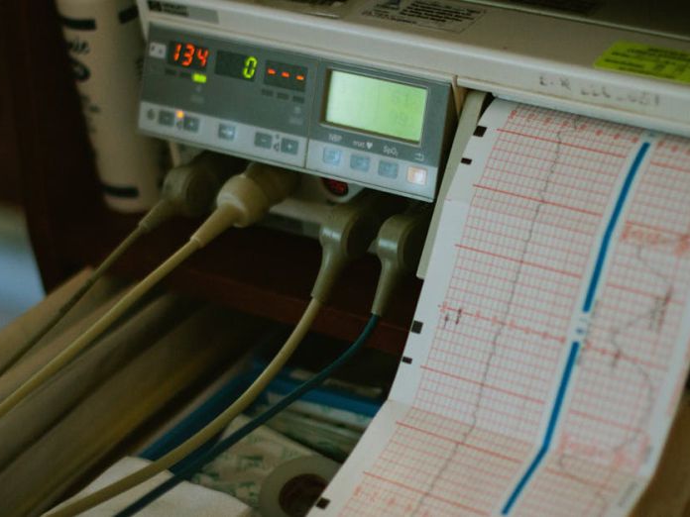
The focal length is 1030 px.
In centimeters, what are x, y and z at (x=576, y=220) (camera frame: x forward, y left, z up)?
(70, -16, 3)

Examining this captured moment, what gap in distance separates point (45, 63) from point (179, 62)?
0.46ft

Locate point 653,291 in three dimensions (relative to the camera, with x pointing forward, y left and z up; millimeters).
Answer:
(669, -202, -22)

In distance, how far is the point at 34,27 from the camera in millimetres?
895

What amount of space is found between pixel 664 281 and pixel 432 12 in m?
0.28

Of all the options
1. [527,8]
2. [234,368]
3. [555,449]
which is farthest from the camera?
[234,368]

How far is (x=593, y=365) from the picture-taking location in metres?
0.68

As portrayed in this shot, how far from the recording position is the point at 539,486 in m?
0.66

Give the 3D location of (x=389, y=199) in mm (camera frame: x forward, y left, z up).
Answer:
(847, -36, 49)

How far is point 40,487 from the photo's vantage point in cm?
81

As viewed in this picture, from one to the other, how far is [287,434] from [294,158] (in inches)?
9.5

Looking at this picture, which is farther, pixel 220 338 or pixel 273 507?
pixel 220 338

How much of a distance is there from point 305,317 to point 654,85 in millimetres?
307

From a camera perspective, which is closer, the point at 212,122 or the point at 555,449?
the point at 555,449

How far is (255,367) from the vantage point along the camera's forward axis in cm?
94

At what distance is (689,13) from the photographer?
0.80 metres

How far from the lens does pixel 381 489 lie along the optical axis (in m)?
0.67

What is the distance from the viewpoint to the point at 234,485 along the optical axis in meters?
0.83

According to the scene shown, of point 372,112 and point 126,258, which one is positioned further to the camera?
point 126,258

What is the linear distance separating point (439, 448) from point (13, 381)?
1.15 feet

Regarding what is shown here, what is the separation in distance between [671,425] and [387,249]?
0.82 feet

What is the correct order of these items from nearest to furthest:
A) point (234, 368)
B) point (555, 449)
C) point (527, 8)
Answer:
point (555, 449) < point (527, 8) < point (234, 368)

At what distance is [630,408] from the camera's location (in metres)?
0.66
